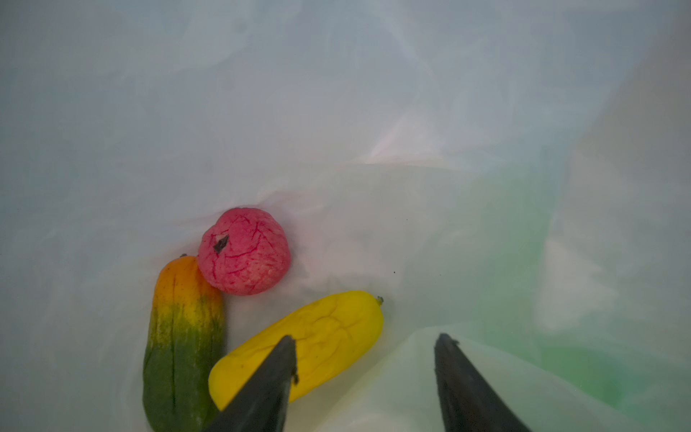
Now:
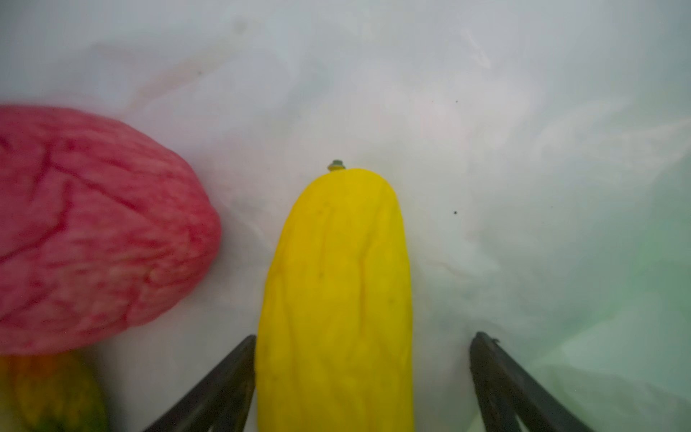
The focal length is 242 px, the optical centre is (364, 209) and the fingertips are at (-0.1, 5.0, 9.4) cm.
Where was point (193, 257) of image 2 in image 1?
[281, 269]
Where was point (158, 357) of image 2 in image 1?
[247, 311]
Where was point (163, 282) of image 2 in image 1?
[270, 275]
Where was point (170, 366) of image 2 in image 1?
[251, 316]
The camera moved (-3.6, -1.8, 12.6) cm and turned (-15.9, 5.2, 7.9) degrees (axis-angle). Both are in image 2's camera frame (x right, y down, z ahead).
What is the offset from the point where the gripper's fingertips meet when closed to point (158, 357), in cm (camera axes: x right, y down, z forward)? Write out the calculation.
Match in image 1: (247, 311)
Lens distortion: small
Corrected for the turn = (247, 311) rotated by (15.9, -5.2, -7.9) degrees = (240, 257)
Disparity in y = 257 - 357 = -100 px
Pixels from centre = 257 - 209 = 48 px
Depth = (focal length · move down - pixels from centre · move ahead) / disparity = (242 · (-1.8) - 48 · 12.6) / (-100) = (-435.6 - 604.8) / (-100) = -1040.4 / (-100) = 10.4 cm
Right of the camera ≈ -8.9 cm
Down from the camera ≈ 6.0 cm
Offset = (right, down, depth) - fingertips = (-8.9, 6.0, 10.4) - (-0.1, 5.0, 9.4) = (-8.8, 1.0, 1.0) cm
Between the fingers? no
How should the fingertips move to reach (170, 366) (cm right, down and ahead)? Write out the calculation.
Match in image 1: (251, 316)
Lens distortion: small
Corrected for the turn = (251, 316) rotated by (15.9, -5.2, -7.9) degrees = (245, 261)
Disparity in y = 261 - 366 = -105 px
Pixels from centre = 261 - 209 = 52 px
Depth = (focal length · move down - pixels from centre · move ahead) / disparity = (242 · (-1.8) - 52 · 12.6) / (-105) = (-435.6 - 655.2) / (-105) = -1090.8 / (-105) = 10.4 cm
Right of the camera ≈ -8.4 cm
Down from the camera ≈ 6.4 cm
Offset = (right, down, depth) - fingertips = (-8.4, 6.4, 10.4) - (-0.1, 5.0, 9.4) = (-8.3, 1.4, 1.0) cm
Between the fingers? no
